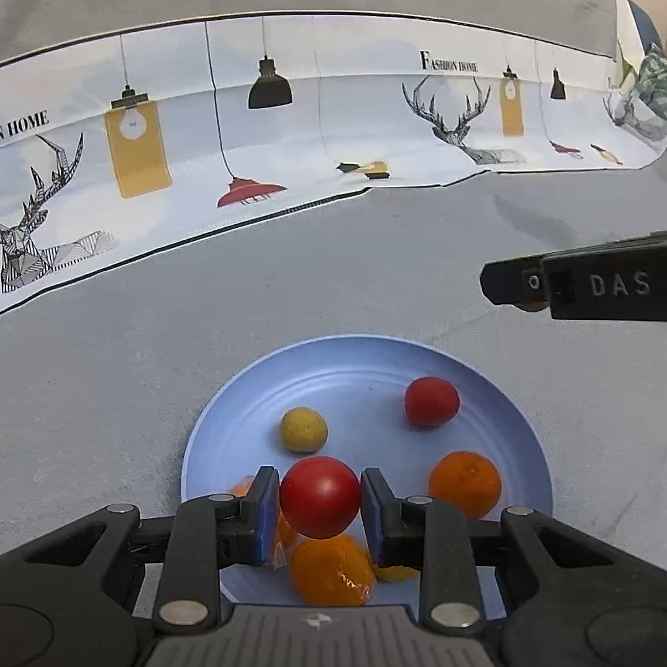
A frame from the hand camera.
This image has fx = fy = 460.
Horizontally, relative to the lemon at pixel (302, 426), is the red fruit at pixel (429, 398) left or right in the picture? right
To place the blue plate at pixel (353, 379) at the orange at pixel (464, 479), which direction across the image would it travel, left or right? right
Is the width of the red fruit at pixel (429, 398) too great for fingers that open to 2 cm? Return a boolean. true
